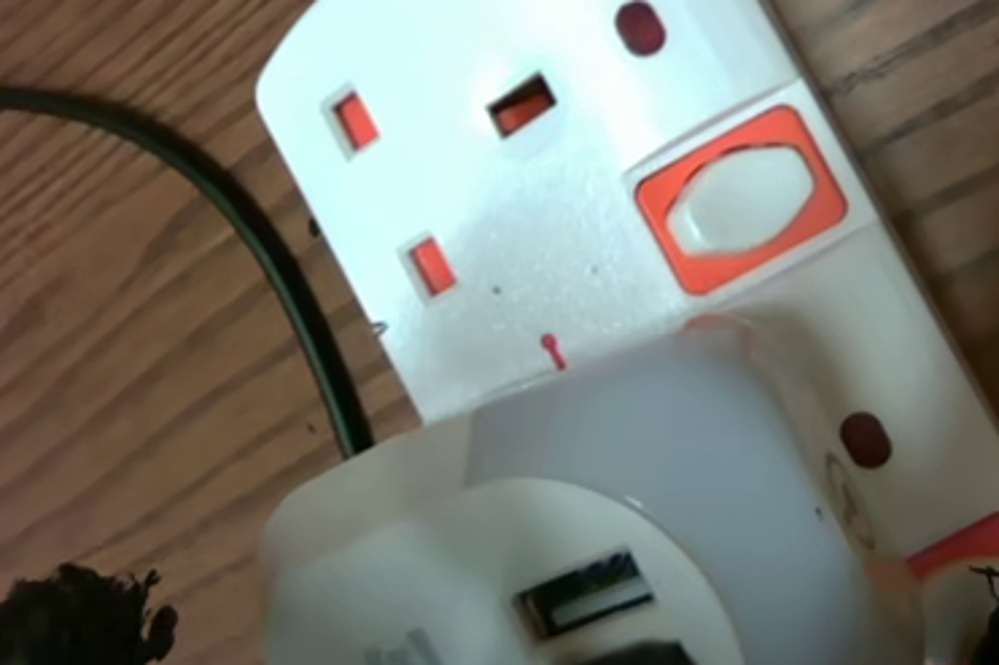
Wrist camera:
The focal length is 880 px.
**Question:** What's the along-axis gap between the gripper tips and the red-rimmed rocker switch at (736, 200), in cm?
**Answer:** 3 cm

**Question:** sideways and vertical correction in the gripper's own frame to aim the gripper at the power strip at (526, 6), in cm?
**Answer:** left 1 cm / up 6 cm

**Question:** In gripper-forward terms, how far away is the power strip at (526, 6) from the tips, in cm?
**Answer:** 4 cm

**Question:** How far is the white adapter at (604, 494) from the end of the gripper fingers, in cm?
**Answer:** 3 cm

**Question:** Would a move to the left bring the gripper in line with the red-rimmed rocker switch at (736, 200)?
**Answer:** no

